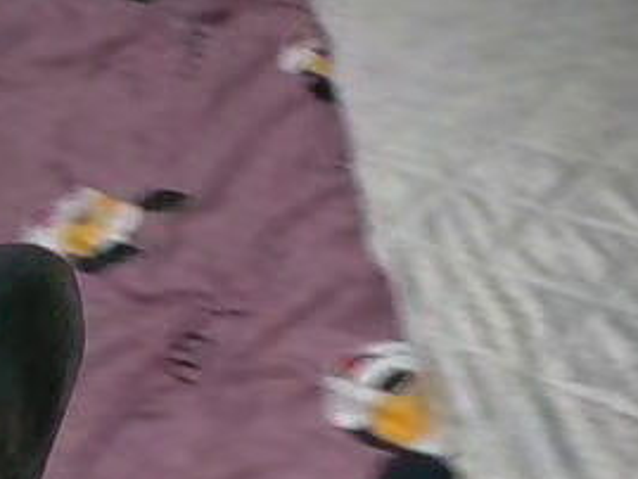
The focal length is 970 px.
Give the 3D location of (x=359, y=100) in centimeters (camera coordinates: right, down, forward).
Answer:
(4.1, -14.0, 98.4)

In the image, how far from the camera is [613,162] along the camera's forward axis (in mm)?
855

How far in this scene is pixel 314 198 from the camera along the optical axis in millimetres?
791

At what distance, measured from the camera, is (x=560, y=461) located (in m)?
0.582

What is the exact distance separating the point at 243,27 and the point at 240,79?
0.384ft

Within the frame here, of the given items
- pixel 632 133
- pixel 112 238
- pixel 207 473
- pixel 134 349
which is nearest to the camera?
pixel 207 473

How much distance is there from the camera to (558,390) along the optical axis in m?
0.629

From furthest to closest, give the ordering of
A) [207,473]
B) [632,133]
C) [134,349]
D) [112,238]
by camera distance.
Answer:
[632,133]
[112,238]
[134,349]
[207,473]

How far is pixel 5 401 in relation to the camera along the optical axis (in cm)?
8.2

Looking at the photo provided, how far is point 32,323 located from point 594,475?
531 millimetres

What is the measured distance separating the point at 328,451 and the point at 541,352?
18.0 cm

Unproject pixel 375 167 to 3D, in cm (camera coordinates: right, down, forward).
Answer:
(5.1, -6.5, 87.3)

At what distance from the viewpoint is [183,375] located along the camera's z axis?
639 millimetres

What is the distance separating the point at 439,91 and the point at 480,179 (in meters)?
0.173

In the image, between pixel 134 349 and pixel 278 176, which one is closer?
pixel 134 349

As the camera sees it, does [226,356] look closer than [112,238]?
Yes

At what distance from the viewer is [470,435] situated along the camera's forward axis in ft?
1.977

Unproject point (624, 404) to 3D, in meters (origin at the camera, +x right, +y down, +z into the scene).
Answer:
(0.195, 0.105, 0.615)

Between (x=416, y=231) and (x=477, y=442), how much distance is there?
232mm

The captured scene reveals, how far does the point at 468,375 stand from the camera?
2.125ft

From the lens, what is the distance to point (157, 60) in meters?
1.007

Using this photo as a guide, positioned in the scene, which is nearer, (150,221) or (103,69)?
(150,221)

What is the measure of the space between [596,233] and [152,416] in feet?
1.249
